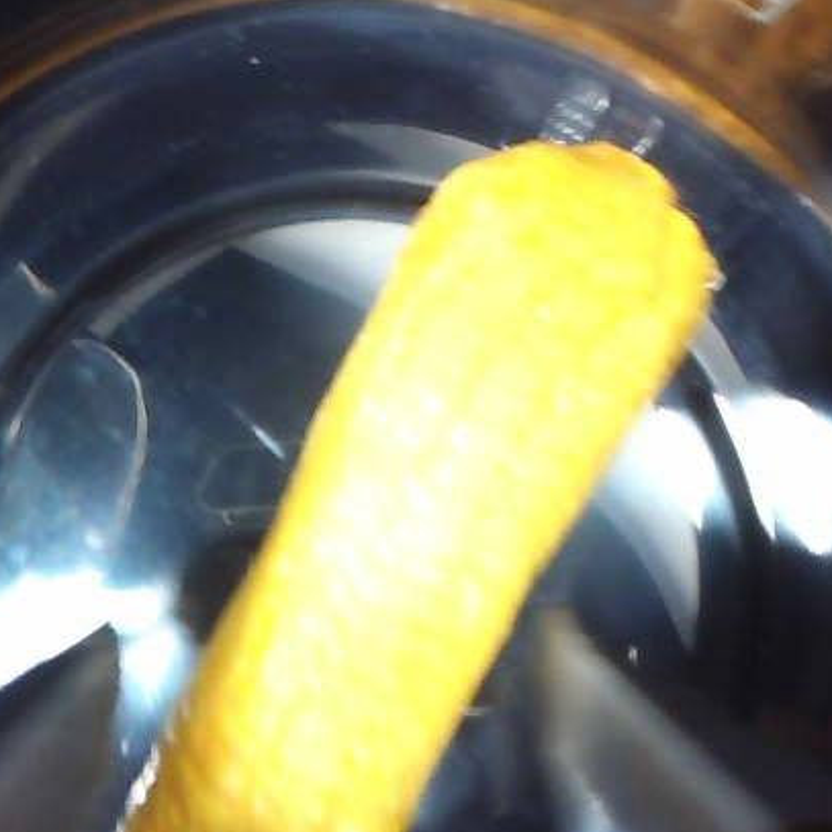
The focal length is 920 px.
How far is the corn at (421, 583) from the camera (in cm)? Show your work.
Real size ≈ 3.2 cm
Endpoints: (282, 503), (508, 634)
Apparent size = √((508 − 282)² + (634 − 503)²) = 261 px
Distance = focal length × real size / apparent size = 920 × 3.2 / 261 = 11.3 cm
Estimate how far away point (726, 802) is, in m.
0.084
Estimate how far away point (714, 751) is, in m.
0.090
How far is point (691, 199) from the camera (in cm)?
14.3
